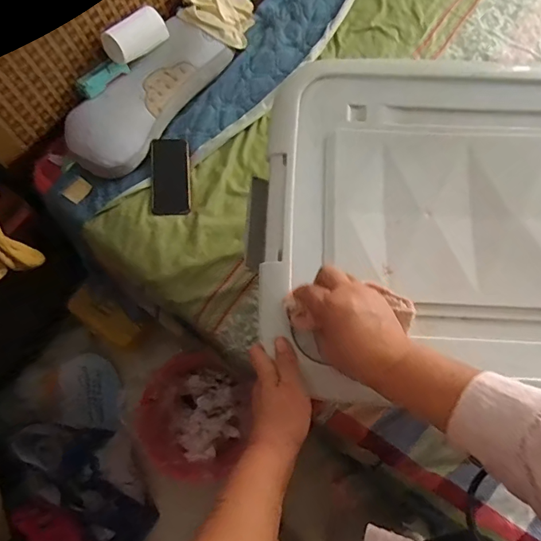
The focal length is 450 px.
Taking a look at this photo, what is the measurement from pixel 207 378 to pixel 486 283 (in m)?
0.75

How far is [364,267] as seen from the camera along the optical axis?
21.15 inches

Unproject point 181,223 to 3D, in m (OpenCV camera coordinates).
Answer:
(-0.176, -0.093, 0.894)

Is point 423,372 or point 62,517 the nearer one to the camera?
point 423,372

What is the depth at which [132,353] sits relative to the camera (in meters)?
1.20

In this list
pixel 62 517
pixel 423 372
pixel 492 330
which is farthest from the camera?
pixel 62 517

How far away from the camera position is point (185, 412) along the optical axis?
1115mm

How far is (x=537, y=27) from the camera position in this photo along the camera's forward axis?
3.588 ft

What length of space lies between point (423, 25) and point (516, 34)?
22.5cm

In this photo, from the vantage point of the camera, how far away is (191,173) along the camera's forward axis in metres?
0.94

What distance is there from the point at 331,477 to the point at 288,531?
0.528 feet

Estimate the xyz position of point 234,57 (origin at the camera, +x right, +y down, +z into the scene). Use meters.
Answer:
(-0.081, -0.486, 1.026)

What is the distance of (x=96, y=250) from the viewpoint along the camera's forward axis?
92.9 centimetres

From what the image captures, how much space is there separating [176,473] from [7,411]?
1.403 ft

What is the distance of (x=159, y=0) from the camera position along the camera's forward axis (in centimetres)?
100.0

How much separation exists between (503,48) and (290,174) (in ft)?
2.73

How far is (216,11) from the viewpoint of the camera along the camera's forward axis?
101.0cm

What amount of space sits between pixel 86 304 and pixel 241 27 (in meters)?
0.77

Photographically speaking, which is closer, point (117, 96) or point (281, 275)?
point (281, 275)

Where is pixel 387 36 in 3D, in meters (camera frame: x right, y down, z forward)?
(0.277, -0.554, 1.068)

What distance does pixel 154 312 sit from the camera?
3.396ft

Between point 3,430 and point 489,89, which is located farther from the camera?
point 3,430

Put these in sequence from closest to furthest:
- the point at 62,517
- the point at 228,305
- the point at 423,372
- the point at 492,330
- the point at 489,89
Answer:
the point at 423,372, the point at 492,330, the point at 489,89, the point at 228,305, the point at 62,517
